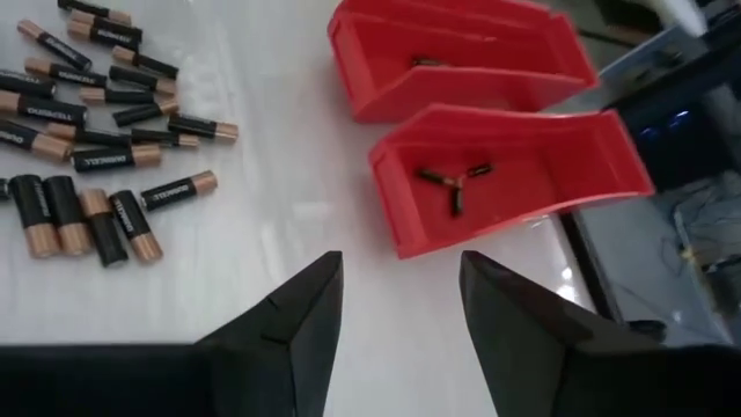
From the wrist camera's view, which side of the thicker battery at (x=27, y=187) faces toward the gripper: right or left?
Right
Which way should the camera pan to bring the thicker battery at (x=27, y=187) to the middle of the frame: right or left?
Left
